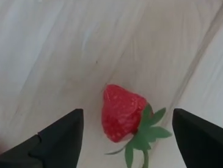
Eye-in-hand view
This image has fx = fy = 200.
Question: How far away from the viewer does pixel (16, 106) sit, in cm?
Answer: 12.2 cm

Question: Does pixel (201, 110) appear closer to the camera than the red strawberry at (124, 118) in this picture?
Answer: nope

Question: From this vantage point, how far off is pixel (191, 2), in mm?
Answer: 134 mm

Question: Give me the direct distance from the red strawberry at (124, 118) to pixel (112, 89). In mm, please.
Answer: 22 mm

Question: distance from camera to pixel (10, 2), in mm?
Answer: 116 mm

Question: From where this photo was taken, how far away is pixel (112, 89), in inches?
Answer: 4.8 in

